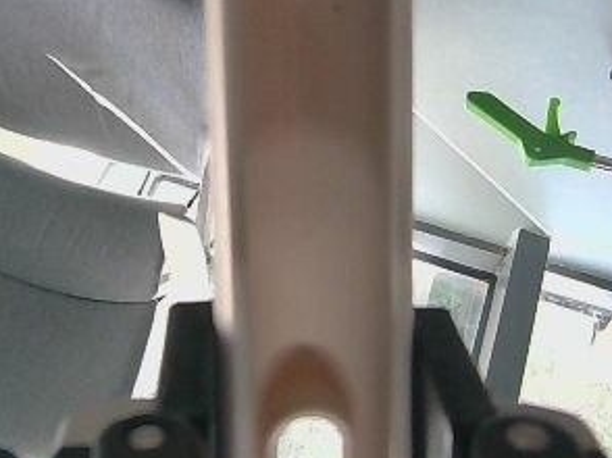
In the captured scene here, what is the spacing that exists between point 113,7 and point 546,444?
4.528 ft

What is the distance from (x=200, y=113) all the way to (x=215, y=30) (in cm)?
147.9

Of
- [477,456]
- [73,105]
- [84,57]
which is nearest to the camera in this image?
[477,456]

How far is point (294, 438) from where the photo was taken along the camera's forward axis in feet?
0.46

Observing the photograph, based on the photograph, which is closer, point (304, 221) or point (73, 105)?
point (304, 221)

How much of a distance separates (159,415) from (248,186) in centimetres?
3.7

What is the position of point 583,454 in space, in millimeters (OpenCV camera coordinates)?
(30, 25, 111)

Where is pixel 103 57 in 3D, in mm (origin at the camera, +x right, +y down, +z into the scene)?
(-330, -279, 1531)

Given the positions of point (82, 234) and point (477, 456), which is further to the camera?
point (82, 234)

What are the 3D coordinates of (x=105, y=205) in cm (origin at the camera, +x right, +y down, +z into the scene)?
(-37.0, -4.4, 175.5)

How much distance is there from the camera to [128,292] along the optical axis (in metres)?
1.68

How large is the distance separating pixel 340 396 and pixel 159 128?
156.6 cm

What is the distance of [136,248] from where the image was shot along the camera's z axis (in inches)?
67.51

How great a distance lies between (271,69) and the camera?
13.3cm

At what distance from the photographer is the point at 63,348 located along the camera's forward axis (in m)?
1.64

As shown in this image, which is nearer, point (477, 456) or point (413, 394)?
point (477, 456)

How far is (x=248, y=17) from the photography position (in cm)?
13.2

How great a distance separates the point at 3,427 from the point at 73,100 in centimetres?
56.5

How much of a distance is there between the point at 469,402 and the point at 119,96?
1.55m

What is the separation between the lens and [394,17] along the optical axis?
0.439ft

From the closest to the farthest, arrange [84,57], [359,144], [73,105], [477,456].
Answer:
[477,456]
[359,144]
[84,57]
[73,105]

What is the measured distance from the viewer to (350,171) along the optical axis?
13.6 cm

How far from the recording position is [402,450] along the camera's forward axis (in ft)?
0.47
